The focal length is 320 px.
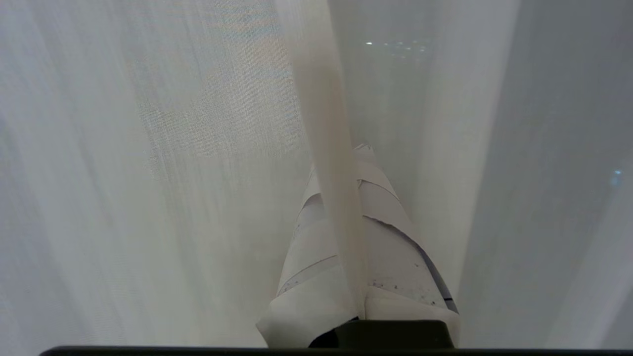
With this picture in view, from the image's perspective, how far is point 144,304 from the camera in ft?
1.564

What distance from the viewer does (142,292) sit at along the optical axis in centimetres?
46.6

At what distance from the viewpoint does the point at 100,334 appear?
0.509 m

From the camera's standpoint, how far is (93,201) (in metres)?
0.397

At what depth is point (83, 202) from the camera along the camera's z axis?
1.305 ft

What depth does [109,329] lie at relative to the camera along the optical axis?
505 millimetres

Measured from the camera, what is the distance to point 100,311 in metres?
0.486
